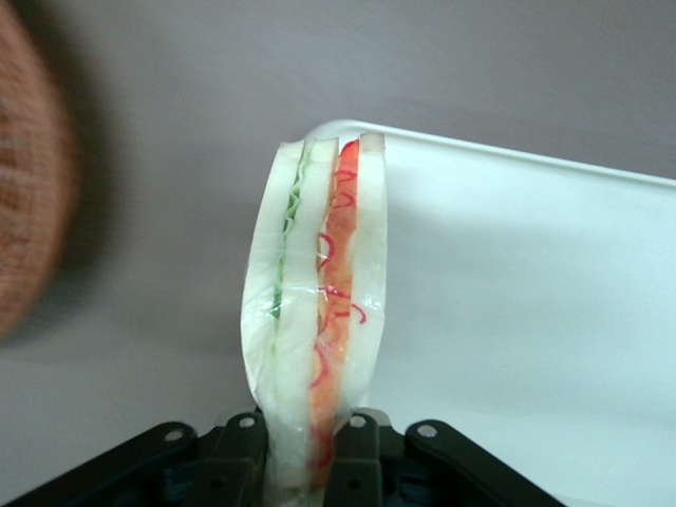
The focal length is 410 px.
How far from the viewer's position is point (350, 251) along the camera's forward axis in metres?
0.135

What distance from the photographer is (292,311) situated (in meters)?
0.125

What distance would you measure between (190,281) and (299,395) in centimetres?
20.2

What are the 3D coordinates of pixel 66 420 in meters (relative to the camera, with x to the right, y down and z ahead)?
(-0.226, 0.133, 0.334)

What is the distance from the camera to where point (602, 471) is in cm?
30.8

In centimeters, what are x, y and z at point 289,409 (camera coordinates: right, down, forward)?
(-1.4, 4.2, 11.6)

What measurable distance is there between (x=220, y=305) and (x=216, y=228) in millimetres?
57

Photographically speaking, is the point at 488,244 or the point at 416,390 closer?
the point at 488,244

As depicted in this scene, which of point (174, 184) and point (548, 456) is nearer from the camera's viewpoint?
point (174, 184)

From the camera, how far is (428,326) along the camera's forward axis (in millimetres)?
288

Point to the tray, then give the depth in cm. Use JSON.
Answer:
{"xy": [528, 316], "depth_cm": 28.0}

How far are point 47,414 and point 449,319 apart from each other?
332 millimetres

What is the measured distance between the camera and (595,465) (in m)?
0.307

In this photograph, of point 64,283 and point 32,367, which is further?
point 32,367

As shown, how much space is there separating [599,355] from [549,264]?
0.255 ft

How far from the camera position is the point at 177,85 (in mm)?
258

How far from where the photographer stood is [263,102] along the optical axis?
258 mm

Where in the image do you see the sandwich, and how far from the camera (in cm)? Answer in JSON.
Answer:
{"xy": [317, 316], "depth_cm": 12.4}

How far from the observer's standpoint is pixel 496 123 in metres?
0.251
